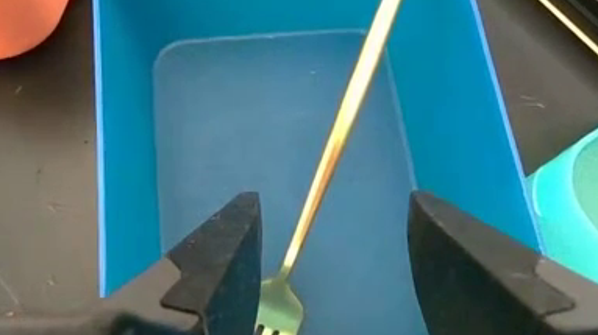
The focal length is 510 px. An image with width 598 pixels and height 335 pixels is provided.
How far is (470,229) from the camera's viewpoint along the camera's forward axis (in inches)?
3.42

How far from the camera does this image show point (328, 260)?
20.6 cm

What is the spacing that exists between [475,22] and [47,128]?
172 millimetres

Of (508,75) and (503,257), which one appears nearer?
(503,257)

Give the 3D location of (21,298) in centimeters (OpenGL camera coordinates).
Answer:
(-10.5, -5.0, -18.9)

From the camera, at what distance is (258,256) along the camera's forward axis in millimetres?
95

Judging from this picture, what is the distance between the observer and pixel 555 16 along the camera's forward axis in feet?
0.84

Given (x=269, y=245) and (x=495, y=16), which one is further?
(x=495, y=16)

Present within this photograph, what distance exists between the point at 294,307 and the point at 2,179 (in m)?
0.13

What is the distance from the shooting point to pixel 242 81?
22.2 centimetres

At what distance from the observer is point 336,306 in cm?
20.1

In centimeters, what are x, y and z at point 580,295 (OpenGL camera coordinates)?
(3.6, -1.6, -6.6)

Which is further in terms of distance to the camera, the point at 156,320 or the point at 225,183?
the point at 225,183

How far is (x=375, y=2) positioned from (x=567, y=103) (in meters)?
0.10

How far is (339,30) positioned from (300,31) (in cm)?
1.8

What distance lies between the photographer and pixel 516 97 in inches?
9.43

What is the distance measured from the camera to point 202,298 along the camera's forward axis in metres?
0.06
